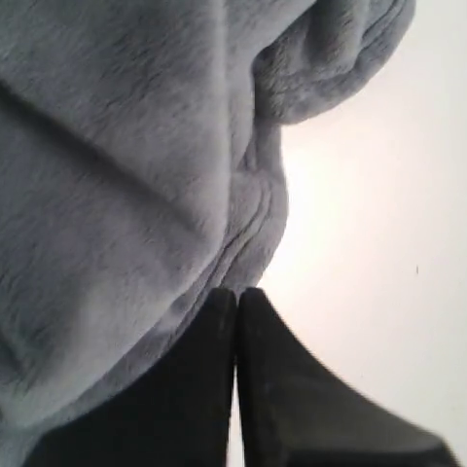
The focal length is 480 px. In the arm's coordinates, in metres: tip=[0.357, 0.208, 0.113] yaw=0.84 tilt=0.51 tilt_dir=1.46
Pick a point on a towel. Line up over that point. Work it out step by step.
Towel: pixel (102, 180)
Going straight down, the gripper lands at: (160, 293)
Offset right in the image ~ -0.018 m
Offset up in the image ~ 0.041 m
Image right, in the arm's axes = (cos(yaw), sin(yaw)) = (cos(0.84), sin(0.84)) = (0.667, 0.745)
Image up, in the arm's axes = (-sin(yaw), cos(yaw)) = (-0.745, 0.667)
Move = offset right * image right + offset up * image up = -0.018 * (0.667, 0.745) + 0.041 * (-0.745, 0.667) = (-0.043, 0.014) m
New position = tip + move = (0.357, 0.208) + (-0.043, 0.014) = (0.314, 0.222) m
Distance to move = sqrt((-0.043)**2 + 0.014**2) = 0.045 m
Already lined up (within 0.02 m)? 0.045 >= 0.02, so no
